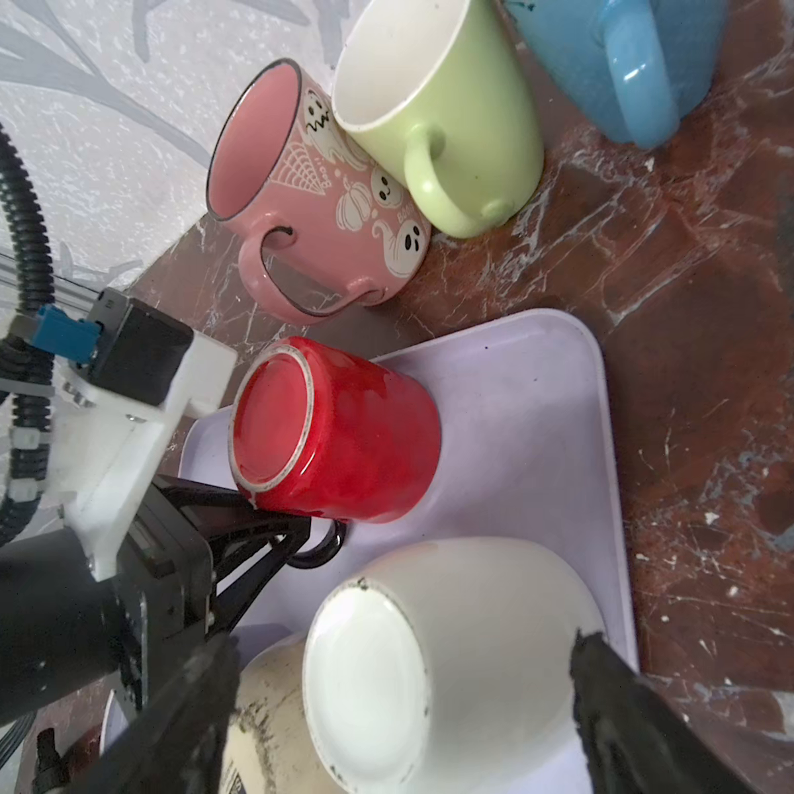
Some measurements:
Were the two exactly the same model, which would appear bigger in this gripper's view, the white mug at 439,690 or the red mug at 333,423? The white mug.
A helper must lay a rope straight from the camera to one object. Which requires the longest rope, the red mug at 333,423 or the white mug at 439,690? The red mug.
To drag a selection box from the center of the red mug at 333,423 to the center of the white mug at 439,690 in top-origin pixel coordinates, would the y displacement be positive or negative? Positive.
